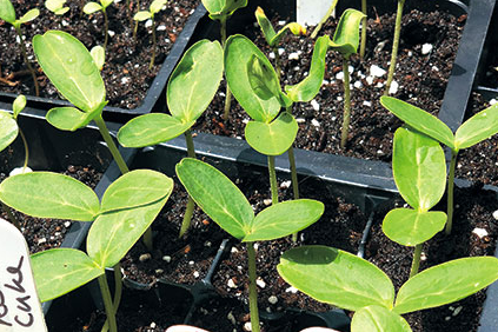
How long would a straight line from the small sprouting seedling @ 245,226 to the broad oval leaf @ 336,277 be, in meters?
I get 0.037 meters.
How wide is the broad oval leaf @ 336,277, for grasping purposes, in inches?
Approximately 0.7 inches.
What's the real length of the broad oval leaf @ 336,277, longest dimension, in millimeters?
That's around 40 millimeters.
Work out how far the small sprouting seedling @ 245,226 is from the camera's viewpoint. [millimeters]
510 millimeters.
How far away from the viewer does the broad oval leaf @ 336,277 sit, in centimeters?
The camera is 49.7 centimeters from the broad oval leaf @ 336,277.
